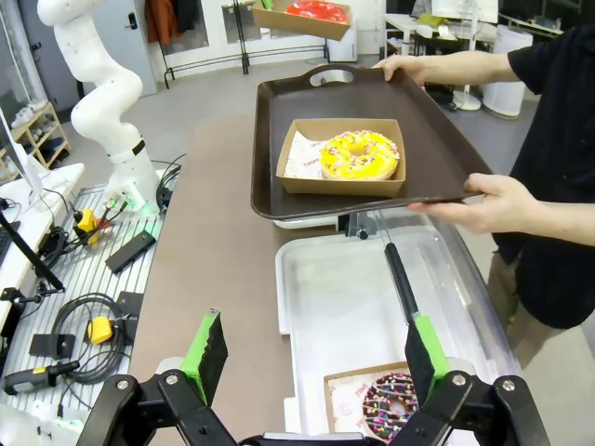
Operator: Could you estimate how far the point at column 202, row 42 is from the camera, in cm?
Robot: 371.5 cm
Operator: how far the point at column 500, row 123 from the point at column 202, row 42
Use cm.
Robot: 358.0 cm
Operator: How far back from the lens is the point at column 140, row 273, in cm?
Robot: 79.1 cm
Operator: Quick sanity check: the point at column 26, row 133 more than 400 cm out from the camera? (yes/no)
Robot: no
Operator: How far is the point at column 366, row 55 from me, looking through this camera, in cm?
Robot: 386.7 cm
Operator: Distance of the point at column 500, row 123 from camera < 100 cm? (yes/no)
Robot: no
